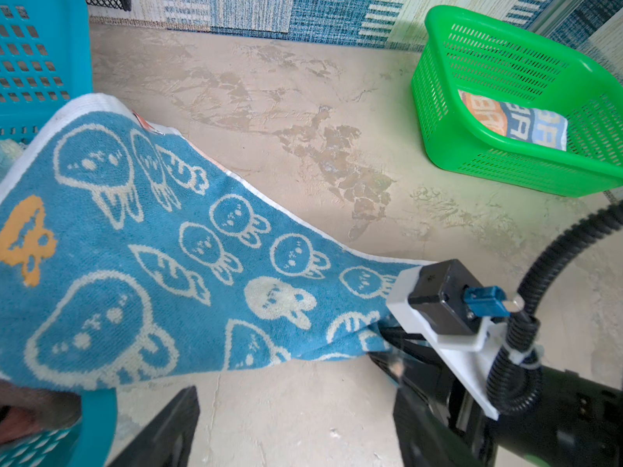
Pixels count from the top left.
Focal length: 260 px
the spot at (x=85, y=239) vs the spot at (x=114, y=415), which is further away
Answer in JSON. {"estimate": "spot at (x=85, y=239)"}
Of the spot at (x=483, y=407) and the spot at (x=102, y=433), which has the smaller depth? Answer in JSON. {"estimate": "spot at (x=102, y=433)"}
Can you tell me whether the spot at (x=255, y=255) or the spot at (x=84, y=253) is closer to the camera? Answer in JSON. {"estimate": "spot at (x=84, y=253)"}
Would the spot at (x=198, y=378) be more than 0.46 m from the camera in this shot? Answer in JSON. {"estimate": false}
